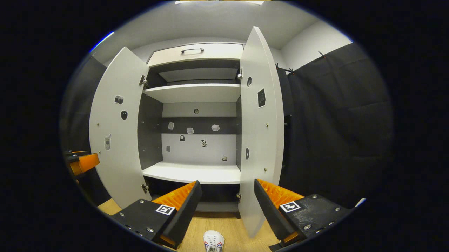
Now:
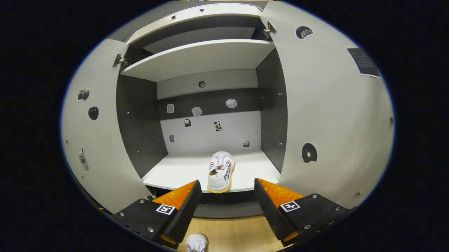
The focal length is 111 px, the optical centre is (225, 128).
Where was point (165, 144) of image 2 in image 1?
[162, 152]
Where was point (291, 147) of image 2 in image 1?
[242, 154]
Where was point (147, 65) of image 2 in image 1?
[161, 91]
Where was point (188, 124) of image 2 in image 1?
[183, 139]
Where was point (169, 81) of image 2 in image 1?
[172, 104]
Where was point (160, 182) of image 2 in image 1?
[155, 174]
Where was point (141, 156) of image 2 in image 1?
[145, 155]
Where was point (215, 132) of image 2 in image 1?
[202, 148]
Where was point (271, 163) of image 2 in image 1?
[240, 171]
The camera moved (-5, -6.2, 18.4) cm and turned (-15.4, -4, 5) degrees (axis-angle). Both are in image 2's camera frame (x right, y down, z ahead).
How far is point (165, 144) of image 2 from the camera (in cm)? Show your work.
Match in image 1: (162, 152)
Lens distortion: too large to triangulate
Depth ≈ 54.1 cm
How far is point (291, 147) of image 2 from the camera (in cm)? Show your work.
Match in image 1: (242, 154)
Lens distortion: too large to triangulate
Depth ≈ 21.4 cm
